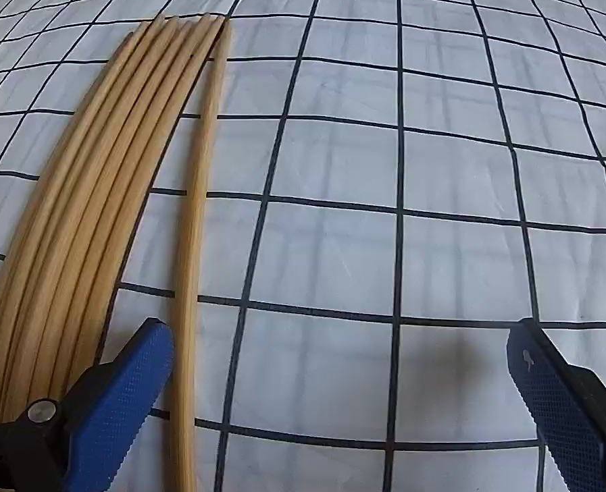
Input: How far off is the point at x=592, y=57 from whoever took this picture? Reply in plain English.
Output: The point at x=592, y=57 sits about 17.9cm away.
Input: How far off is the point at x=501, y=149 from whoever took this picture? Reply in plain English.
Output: The point at x=501, y=149 sits about 15.0cm away.
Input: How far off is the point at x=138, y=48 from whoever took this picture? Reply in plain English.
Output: The point at x=138, y=48 sits about 18.0cm away.
